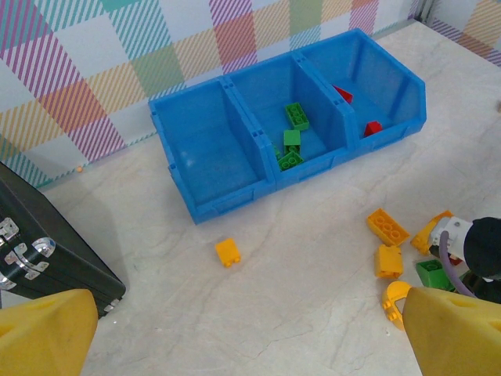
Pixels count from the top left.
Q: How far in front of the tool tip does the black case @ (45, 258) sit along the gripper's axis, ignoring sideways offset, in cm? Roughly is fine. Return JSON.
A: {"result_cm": 19}
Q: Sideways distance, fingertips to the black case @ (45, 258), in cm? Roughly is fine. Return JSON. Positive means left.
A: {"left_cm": 21}
